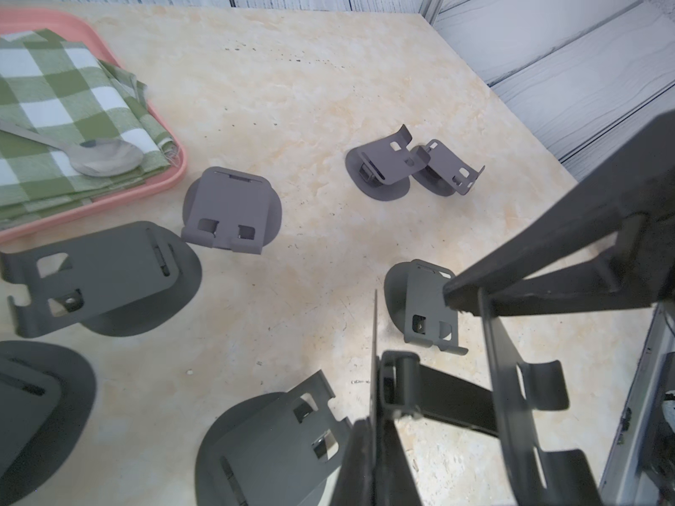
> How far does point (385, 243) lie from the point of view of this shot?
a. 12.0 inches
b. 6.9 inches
a
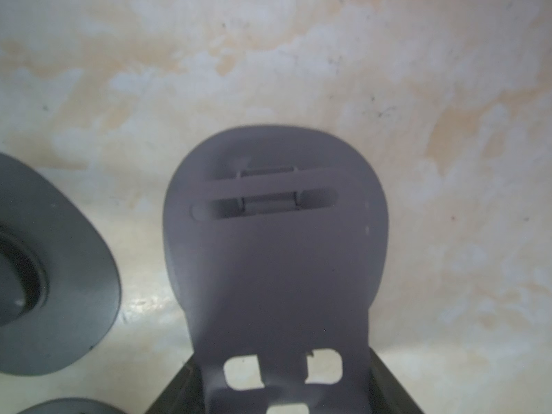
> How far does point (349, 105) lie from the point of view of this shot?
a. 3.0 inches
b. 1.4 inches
a
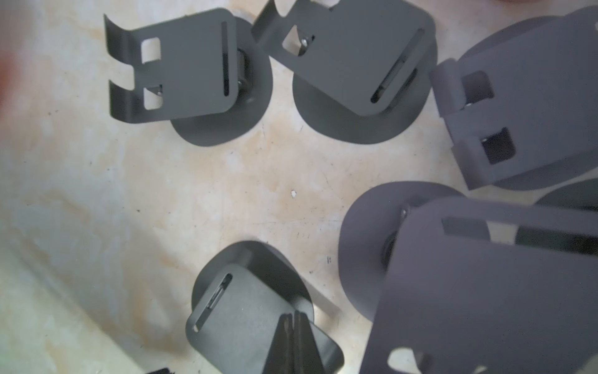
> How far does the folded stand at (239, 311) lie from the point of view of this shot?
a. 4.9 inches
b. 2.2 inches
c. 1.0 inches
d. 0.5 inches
a
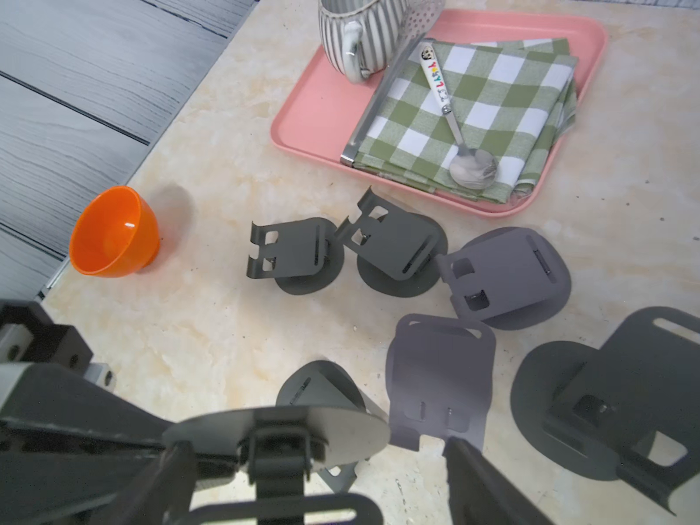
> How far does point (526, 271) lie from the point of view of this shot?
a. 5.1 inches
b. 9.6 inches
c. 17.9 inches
b
